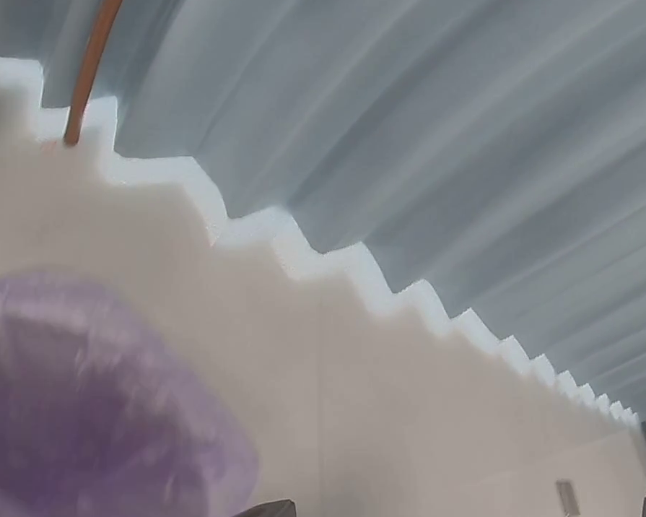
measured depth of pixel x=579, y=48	46.8 centimeters
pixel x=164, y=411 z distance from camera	23.5 centimeters
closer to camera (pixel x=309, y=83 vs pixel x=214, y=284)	Pixel x=309, y=83
